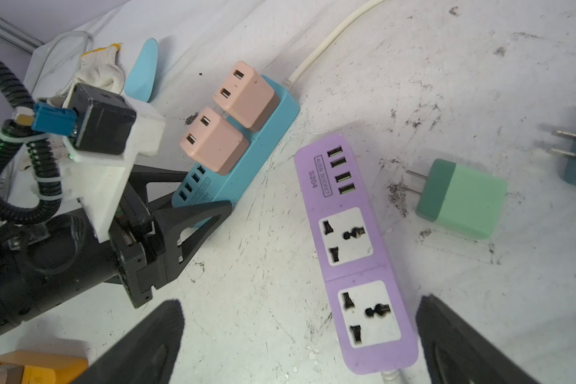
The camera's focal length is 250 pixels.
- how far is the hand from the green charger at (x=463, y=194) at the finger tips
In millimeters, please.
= 141
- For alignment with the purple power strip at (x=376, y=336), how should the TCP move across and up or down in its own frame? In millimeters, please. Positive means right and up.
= [54, -79]
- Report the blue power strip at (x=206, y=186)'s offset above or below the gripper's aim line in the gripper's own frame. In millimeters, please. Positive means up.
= -40
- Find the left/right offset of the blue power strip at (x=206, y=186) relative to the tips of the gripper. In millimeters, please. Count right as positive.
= -88
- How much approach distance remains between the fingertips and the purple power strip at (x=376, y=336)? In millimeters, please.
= 38
